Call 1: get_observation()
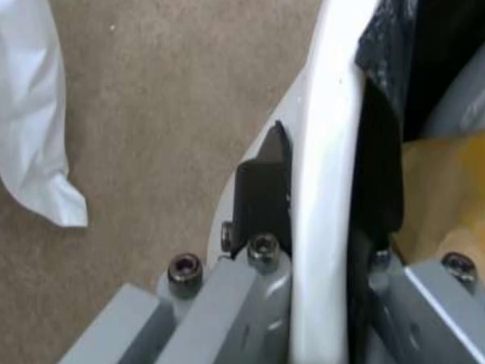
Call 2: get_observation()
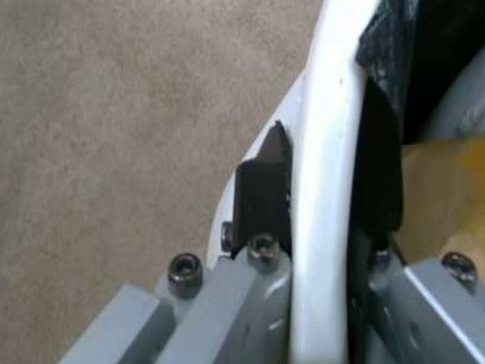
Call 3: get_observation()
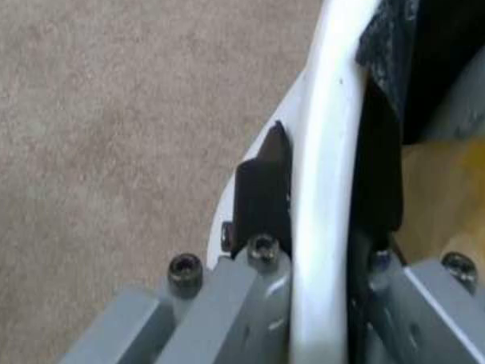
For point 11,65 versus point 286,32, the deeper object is point 286,32.
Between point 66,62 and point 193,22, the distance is 0.217 meters.
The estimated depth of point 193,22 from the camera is 0.683 meters.
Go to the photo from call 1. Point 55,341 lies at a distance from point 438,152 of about 0.379 meters.
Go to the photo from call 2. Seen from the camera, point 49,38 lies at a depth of 0.601 meters.
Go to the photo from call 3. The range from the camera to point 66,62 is 0.580 meters.
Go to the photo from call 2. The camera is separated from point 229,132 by 0.585 meters.
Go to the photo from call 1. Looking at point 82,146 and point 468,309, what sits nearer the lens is point 468,309.
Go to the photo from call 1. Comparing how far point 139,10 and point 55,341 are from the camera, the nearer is point 55,341.
